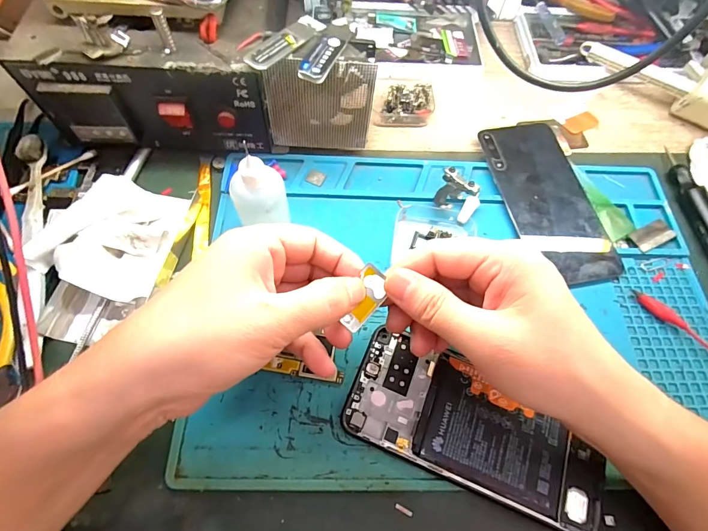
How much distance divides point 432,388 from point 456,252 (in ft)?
0.33

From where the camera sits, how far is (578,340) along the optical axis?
163mm

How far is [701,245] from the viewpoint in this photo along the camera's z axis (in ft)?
0.99

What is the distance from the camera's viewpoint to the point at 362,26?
40.3cm

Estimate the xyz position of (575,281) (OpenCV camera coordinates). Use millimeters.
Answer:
(169, 12, 282)

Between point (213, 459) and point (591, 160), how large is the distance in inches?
15.24

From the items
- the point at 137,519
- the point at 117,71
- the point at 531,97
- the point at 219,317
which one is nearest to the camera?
the point at 219,317

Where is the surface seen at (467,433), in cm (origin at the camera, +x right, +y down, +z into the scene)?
(7.0, 10.4, 22.8)

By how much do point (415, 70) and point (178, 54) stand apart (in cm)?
22.7

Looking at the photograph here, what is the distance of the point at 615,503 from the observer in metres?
0.22

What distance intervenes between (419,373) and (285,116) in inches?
8.62

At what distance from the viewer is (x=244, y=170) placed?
218mm

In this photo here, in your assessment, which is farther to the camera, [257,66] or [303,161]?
[303,161]

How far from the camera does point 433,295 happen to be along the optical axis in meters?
0.19

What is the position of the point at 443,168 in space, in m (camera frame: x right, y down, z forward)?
(0.079, -0.085, 0.323)

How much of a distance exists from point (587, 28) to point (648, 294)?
1.032 ft

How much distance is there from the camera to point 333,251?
0.21 metres

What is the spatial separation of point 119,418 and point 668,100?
1.740 ft

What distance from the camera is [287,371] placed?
0.798 ft

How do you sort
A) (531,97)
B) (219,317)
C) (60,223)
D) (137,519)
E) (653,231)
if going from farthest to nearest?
(531,97), (653,231), (60,223), (137,519), (219,317)

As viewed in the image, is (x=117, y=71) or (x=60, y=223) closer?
(x=117, y=71)

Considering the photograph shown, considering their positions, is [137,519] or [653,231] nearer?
[137,519]

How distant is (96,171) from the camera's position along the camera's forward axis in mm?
303
